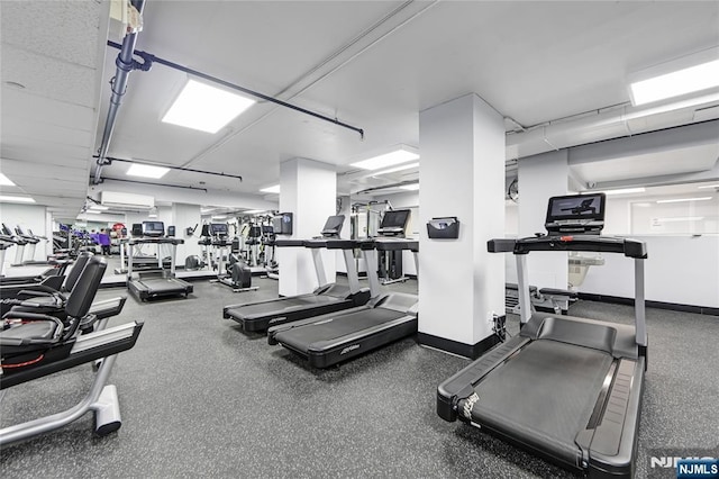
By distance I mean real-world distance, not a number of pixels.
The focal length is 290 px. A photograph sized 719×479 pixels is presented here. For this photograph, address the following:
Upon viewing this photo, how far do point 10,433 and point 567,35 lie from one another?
450 centimetres

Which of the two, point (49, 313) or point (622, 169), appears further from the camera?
point (622, 169)

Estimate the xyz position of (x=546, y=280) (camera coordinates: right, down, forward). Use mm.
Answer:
(3375, 740, 5203)

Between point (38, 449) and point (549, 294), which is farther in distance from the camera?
point (549, 294)

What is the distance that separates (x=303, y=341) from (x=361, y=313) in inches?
47.0

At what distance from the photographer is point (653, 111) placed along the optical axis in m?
3.34

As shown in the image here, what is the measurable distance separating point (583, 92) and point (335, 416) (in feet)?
12.9

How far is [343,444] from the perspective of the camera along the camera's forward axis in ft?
5.58

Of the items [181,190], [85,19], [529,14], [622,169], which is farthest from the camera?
[181,190]

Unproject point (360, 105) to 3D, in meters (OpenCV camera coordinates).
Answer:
(0.01, -1.60, 3.45)

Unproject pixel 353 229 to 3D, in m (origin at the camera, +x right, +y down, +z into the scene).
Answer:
(-0.20, -0.30, 9.18)

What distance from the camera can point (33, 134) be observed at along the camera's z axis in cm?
285

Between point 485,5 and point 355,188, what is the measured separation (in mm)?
6724

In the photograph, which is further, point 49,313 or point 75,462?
point 49,313

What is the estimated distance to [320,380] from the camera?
8.13 ft

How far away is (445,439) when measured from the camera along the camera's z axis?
1761 mm

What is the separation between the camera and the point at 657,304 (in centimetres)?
498

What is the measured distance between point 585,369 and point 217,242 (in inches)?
324

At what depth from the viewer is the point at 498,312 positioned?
11.0ft

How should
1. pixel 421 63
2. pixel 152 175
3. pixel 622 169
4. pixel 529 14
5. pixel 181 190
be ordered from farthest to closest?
pixel 181 190
pixel 152 175
pixel 622 169
pixel 421 63
pixel 529 14

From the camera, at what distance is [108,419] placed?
180 centimetres

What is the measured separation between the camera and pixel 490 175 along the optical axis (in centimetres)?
324

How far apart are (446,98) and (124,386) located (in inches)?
160
